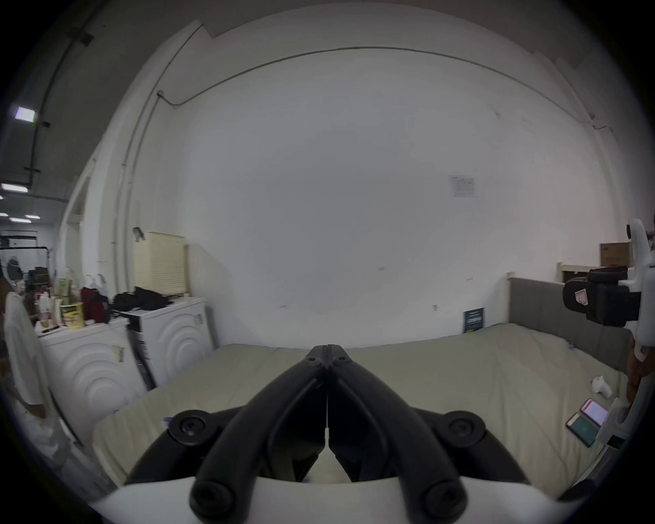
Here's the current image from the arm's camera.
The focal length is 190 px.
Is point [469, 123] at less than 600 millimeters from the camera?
no
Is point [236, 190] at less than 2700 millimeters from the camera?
yes
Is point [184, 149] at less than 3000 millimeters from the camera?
yes
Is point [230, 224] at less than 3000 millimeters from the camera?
yes
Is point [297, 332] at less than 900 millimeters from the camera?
no
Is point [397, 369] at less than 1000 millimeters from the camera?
yes
